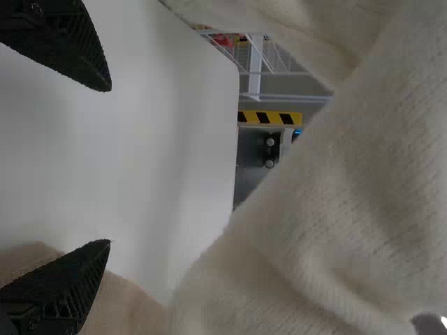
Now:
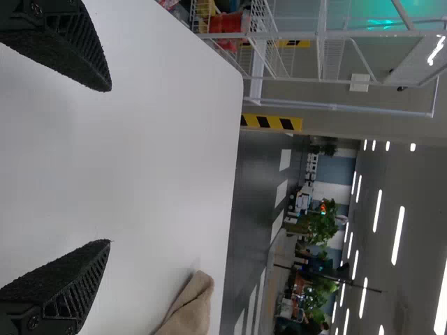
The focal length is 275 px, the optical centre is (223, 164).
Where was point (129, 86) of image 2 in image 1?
[123, 79]
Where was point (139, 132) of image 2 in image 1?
[135, 126]
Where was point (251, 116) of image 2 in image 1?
[250, 112]
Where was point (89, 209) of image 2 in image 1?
[87, 203]
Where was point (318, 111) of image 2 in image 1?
[317, 104]
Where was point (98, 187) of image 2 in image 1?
[94, 181]
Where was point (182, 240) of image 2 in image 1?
[183, 234]
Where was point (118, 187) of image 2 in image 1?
[115, 181]
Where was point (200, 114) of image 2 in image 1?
[197, 107]
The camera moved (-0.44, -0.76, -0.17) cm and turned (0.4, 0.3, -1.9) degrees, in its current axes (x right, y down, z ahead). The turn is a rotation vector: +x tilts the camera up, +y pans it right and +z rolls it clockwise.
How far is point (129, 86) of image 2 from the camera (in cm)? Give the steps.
In image 1: (123, 79)
Lens distortion: small
Without the rotation = (123, 79) rotated by (-0.4, -0.3, 1.9) degrees = (124, 78)
Shift in y = 78 - 86 = -8 px, too small to triangulate
Depth by eye ≈ 27.5 cm
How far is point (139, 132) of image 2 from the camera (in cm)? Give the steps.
In image 1: (135, 126)
Lens distortion: small
Without the rotation = (135, 126) rotated by (-0.4, -0.3, 1.9) degrees = (135, 125)
Shift in y = 125 - 132 = -7 px, too small to triangulate
Depth by eye ≈ 30.0 cm
